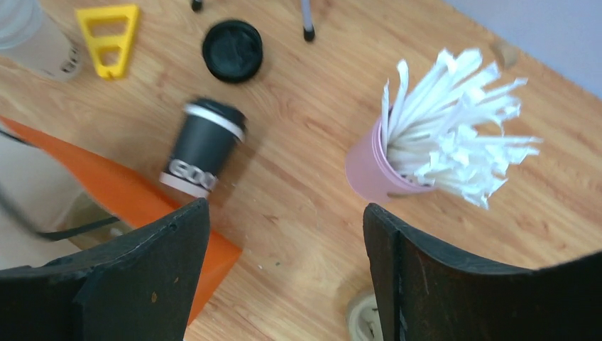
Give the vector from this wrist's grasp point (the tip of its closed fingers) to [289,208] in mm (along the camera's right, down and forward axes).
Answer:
(-6, 42, 310)

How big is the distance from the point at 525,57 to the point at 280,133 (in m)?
0.467

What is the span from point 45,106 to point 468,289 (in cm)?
59.8

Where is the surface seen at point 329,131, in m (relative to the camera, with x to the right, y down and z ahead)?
(0.051, -0.060, 0.489)

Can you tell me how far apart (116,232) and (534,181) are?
65.4 centimetres

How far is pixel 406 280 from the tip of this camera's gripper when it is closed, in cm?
7.3

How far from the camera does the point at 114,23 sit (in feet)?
1.641

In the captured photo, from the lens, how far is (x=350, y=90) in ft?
1.662

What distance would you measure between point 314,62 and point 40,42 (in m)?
0.382

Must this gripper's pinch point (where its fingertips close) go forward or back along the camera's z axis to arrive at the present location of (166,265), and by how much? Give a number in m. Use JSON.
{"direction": "back", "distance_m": 0.049}

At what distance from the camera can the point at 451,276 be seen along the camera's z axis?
2.44 inches

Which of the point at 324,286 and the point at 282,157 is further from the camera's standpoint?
the point at 282,157

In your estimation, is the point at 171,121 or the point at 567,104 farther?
the point at 567,104

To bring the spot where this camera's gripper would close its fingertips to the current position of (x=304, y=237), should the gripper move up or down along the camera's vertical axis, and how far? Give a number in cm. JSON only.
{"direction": "down", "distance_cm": 8.4}

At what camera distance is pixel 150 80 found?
1.593 ft

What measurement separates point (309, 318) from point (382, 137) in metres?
0.273

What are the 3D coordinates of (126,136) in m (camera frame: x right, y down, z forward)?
(-0.264, -0.049, 0.464)

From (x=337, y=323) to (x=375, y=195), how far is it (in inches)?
7.49

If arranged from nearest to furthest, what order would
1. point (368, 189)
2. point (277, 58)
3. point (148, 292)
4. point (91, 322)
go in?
point (91, 322)
point (148, 292)
point (368, 189)
point (277, 58)

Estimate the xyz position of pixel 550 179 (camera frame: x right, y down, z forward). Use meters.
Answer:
(0.418, 0.018, 0.499)

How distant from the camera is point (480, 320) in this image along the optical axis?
5.6 centimetres

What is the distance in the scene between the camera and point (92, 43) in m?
0.476

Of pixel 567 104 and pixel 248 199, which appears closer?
pixel 248 199

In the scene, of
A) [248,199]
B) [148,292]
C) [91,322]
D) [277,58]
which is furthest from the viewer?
[277,58]

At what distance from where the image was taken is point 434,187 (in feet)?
1.040

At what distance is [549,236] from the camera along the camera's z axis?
47.8cm

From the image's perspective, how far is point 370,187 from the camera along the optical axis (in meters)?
0.408
